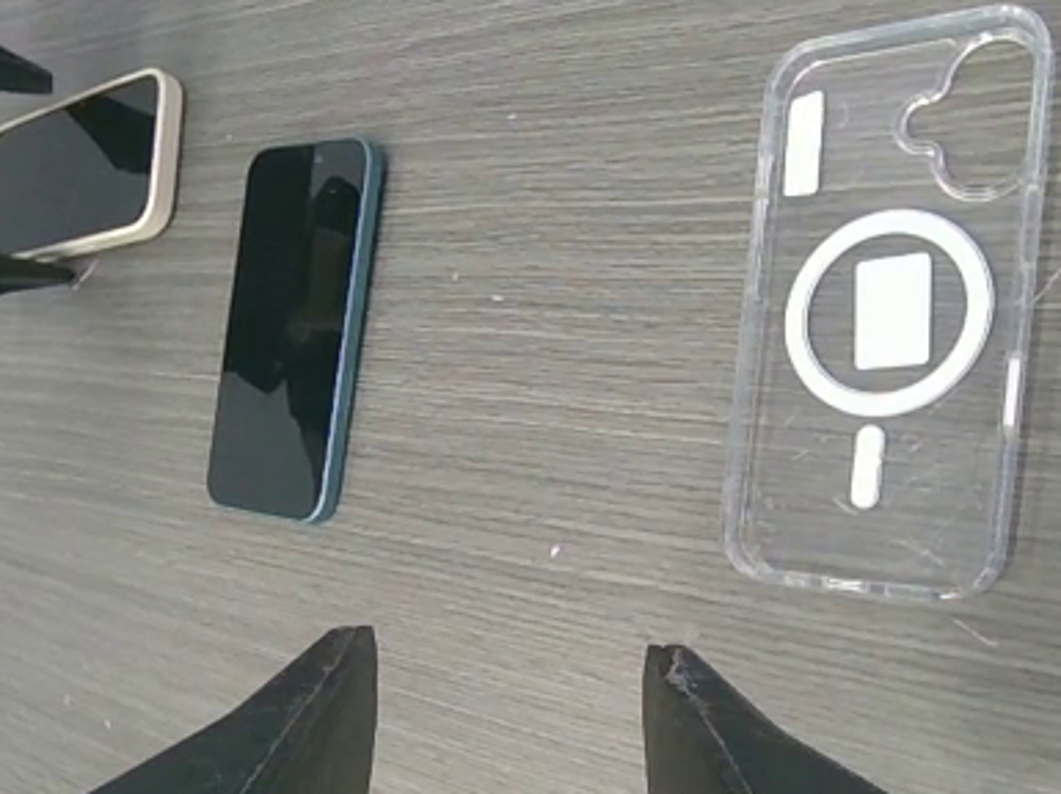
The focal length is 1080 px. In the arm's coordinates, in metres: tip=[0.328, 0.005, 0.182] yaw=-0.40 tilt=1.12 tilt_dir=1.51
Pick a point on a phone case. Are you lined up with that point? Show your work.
Phone case: pixel (891, 274)
Where the gripper would land if lowered straight down: (875, 681)
Gap right in the picture ~ 0.012 m
Gap up in the picture ~ 0.108 m
Picture right, in the arm's axes = (cos(yaw), sin(yaw)) = (cos(-0.40), sin(-0.40)) = (0.921, -0.389)
Picture up, in the arm's axes = (-sin(yaw), cos(yaw)) = (0.389, 0.921)
Move = gap right * picture right + gap up * picture up = 0.012 * (0.921, -0.389) + 0.108 * (0.389, 0.921) = (0.053, 0.095) m
Target = tip + move = (0.328, 0.005) + (0.053, 0.095) = (0.381, 0.100) m
Length of the move = sqrt(0.053**2 + 0.095**2) = 0.109 m
Lined up (within 0.02 m)? 0.109 >= 0.02, so no
